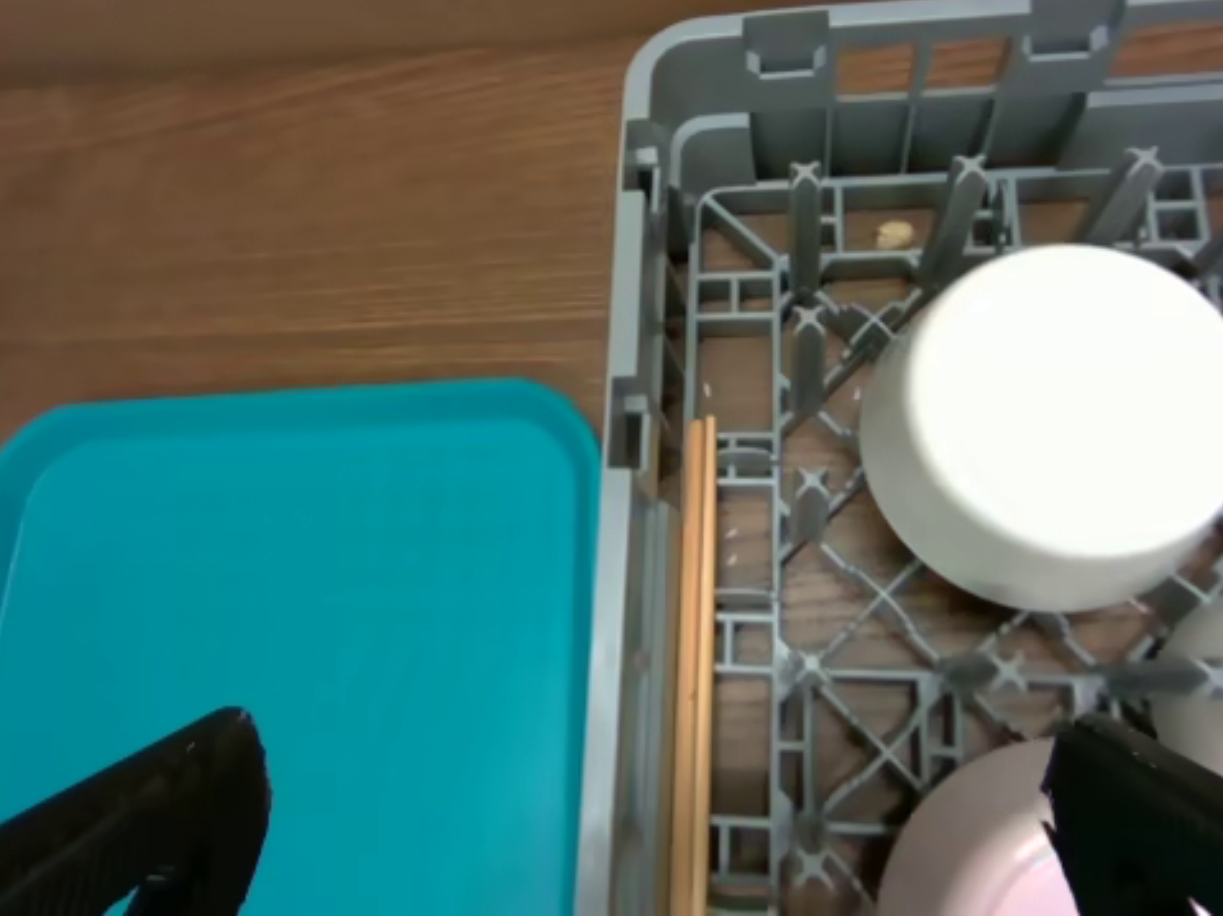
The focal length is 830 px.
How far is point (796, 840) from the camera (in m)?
0.284
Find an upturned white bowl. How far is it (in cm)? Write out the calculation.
Location: (1063, 418)
Endpoints: (932, 567), (1188, 285)
Apparent span = sqrt((1188 - 932)**2 + (567 - 285)**2) = 381 px
Actual span ~ 11.1 cm
Distance from the camera = focal length * actual span / apparent span = 830 * 11.1 / 381 = 24.2 cm
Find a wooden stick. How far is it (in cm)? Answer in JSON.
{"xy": [692, 663], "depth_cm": 29.2}
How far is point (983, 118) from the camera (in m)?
0.318
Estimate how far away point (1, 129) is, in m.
0.476
